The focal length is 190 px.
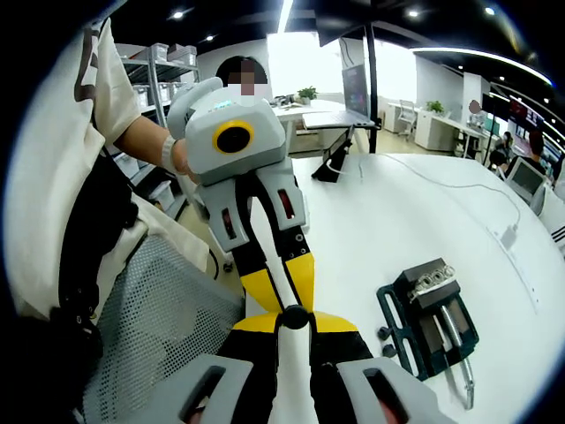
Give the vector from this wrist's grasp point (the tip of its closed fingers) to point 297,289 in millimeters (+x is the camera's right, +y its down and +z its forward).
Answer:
(1, -15, 2)

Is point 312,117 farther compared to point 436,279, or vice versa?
point 312,117

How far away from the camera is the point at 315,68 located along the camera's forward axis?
127.36 inches

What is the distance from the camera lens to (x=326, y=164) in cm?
46.3

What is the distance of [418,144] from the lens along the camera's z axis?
305.8 centimetres

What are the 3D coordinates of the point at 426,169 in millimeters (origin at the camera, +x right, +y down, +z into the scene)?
(481, -194, 519)

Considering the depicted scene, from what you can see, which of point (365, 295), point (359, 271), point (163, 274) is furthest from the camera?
point (359, 271)

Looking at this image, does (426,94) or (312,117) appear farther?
(426,94)

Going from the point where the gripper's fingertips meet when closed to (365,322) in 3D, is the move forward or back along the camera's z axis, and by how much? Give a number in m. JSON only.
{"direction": "forward", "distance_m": 0.078}

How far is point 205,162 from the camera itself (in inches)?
4.61

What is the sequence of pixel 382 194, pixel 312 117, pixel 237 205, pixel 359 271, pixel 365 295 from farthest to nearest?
1. pixel 312 117
2. pixel 382 194
3. pixel 359 271
4. pixel 365 295
5. pixel 237 205

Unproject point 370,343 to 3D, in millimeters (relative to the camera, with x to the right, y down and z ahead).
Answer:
(97, 146, 181)

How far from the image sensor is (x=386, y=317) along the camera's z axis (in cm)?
20.1

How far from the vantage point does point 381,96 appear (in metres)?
3.437

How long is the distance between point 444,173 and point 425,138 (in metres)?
3.373

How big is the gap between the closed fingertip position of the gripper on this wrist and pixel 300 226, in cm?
6.1

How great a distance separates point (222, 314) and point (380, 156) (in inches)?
26.64

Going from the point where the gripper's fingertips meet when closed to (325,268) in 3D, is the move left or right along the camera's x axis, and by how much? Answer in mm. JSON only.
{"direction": "right", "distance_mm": 48}

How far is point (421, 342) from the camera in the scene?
0.494 feet

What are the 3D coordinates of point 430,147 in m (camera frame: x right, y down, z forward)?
(2.779, -1.515, 2.763)

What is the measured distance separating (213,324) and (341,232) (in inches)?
10.18

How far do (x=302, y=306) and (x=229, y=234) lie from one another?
0.246 ft

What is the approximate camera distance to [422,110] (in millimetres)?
2509

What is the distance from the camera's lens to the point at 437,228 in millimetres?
309

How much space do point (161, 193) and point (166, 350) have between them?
1.941m

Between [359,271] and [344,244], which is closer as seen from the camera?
[359,271]

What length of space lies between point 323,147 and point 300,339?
3.334m
